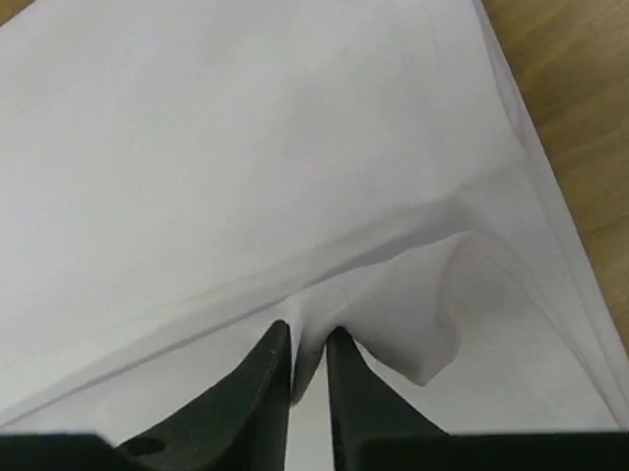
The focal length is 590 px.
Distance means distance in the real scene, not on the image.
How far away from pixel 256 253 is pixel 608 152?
0.099 meters

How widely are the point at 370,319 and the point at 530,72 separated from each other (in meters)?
0.076

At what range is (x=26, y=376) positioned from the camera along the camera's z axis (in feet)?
0.729

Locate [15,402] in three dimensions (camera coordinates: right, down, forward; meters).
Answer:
(-0.116, 0.065, 0.228)

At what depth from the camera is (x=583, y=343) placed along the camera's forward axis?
0.505 ft

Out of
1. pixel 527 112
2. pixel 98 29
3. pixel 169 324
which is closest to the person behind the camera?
pixel 527 112

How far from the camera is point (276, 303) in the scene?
0.180 m

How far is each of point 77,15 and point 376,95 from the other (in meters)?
0.092

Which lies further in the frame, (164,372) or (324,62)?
(164,372)

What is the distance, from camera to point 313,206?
0.168 metres

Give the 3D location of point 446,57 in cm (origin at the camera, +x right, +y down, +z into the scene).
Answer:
(3.2, -4.4, 14.6)

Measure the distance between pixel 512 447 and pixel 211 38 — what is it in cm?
15.1

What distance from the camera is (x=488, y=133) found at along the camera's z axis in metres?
0.148

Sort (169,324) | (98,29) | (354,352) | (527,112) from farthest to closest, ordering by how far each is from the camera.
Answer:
1. (169,324)
2. (98,29)
3. (527,112)
4. (354,352)

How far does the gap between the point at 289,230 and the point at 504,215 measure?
60mm

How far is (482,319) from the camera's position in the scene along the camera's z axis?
0.160 m

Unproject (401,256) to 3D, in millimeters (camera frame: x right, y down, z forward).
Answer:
(24, 6, 162)

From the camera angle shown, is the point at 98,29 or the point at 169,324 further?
the point at 169,324

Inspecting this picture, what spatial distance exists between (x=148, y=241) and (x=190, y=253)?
0.015 m

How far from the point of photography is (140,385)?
206 mm

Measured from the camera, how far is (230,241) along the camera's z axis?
17.9 cm

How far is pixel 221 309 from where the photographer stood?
0.612 ft

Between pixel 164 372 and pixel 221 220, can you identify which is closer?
pixel 221 220
